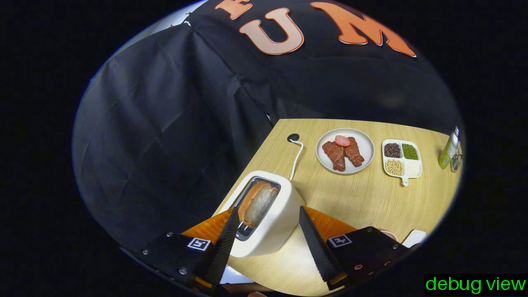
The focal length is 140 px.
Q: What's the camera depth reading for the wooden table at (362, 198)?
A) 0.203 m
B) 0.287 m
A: B
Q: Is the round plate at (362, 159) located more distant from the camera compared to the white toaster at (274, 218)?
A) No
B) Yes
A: B
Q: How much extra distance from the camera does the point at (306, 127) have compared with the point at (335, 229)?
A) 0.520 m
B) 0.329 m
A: A
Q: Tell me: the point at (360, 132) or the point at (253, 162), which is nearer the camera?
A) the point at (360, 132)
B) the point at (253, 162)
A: A
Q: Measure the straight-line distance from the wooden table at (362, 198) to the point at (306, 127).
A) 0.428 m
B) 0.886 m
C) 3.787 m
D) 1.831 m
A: A
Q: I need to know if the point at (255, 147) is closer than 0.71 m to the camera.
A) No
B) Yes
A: A
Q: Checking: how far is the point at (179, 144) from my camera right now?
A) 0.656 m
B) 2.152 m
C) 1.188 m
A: A
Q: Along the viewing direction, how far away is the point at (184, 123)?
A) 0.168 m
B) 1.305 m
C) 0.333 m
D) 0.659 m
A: D
